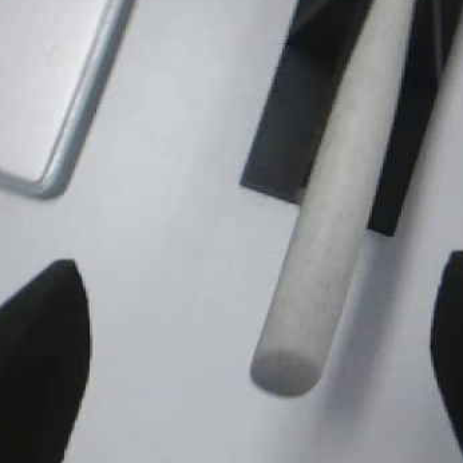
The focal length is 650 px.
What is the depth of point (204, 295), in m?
0.317
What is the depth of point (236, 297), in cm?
31.6
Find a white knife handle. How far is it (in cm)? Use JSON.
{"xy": [289, 359], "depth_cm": 16.9}
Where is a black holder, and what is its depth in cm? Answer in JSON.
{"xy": [289, 149], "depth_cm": 31.7}
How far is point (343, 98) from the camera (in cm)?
18.4
